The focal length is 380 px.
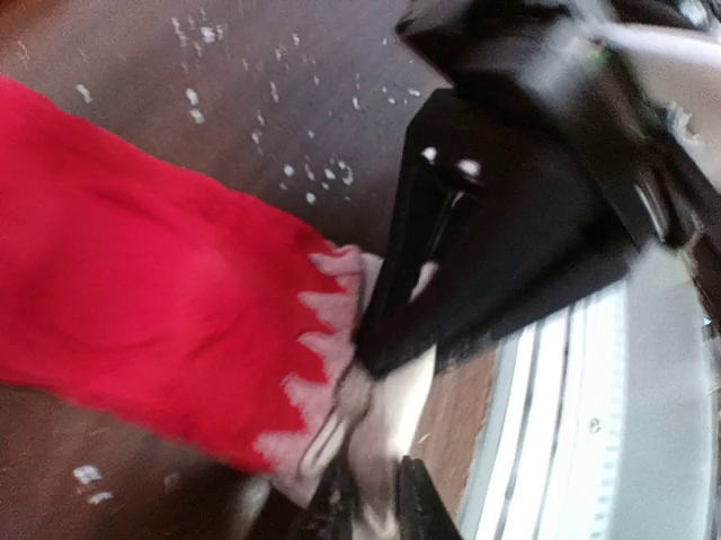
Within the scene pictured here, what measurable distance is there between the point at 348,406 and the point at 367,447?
14mm

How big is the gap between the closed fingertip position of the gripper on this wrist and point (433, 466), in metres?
0.05

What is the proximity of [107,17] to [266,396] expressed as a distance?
17.4 cm

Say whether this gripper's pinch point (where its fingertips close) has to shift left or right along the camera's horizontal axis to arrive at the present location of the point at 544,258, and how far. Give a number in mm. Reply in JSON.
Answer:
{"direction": "right", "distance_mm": 39}

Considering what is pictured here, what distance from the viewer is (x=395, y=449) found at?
8.7cm

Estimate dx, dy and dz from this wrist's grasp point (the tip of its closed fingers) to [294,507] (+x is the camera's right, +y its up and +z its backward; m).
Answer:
(-0.024, -0.018, -0.007)

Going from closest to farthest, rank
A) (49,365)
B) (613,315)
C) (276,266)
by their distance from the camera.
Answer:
(49,365) → (276,266) → (613,315)

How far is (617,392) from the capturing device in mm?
216

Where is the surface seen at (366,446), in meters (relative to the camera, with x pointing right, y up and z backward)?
(-0.001, -0.042, -0.090)

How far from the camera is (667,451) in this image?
0.25 m

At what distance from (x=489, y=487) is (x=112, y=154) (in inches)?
7.36

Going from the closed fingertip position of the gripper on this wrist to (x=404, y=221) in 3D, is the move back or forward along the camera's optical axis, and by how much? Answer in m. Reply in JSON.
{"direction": "forward", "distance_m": 0.018}

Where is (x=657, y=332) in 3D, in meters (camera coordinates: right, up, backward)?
(0.279, -0.050, -0.294)

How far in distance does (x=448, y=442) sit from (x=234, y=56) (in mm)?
188

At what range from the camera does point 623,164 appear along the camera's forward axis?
69mm

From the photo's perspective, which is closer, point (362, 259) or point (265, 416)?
point (265, 416)

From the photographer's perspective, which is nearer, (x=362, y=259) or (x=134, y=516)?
(x=134, y=516)

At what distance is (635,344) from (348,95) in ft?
0.92

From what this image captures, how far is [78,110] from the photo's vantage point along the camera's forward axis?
0.10 m

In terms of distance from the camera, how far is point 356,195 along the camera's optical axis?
0.15 metres

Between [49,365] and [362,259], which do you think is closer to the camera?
[49,365]

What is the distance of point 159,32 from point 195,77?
3.4 cm

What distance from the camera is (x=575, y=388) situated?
191 millimetres

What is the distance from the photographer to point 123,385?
0.264 feet

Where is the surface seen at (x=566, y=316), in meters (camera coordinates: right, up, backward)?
(0.118, -0.022, -0.208)

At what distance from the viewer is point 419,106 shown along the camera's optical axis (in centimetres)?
19.7

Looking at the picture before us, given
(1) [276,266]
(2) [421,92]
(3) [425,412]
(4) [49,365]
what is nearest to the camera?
(4) [49,365]
